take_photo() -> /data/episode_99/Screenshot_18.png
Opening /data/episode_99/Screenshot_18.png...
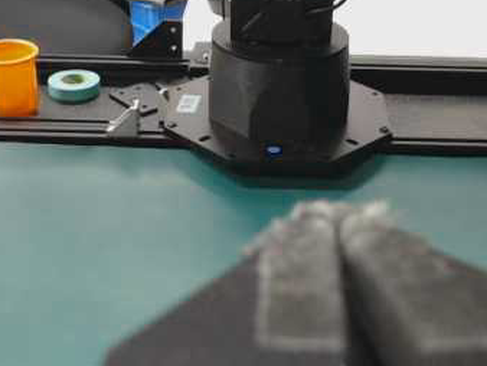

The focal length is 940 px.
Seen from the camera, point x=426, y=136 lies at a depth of 0.830 metres.
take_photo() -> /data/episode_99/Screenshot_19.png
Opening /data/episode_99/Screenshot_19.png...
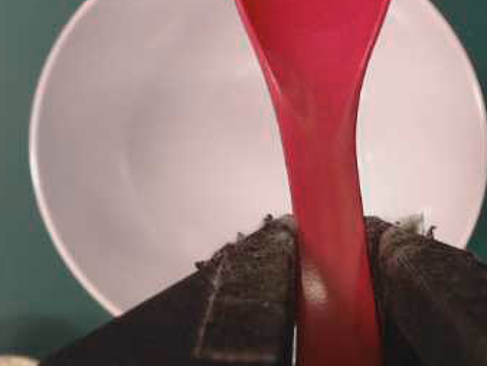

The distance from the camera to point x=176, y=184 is 0.355 metres.
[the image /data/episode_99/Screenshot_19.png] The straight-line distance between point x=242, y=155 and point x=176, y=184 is 0.028 metres.
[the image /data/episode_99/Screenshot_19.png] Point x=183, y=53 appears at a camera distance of 0.359 metres.
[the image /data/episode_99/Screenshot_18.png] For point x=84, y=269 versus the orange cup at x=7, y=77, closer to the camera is point x=84, y=269.
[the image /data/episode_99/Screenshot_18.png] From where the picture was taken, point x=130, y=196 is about 0.725 metres away.
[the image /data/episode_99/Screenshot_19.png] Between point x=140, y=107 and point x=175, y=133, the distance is 0.017 metres.
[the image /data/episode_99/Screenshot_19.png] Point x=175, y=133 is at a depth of 0.360 metres.
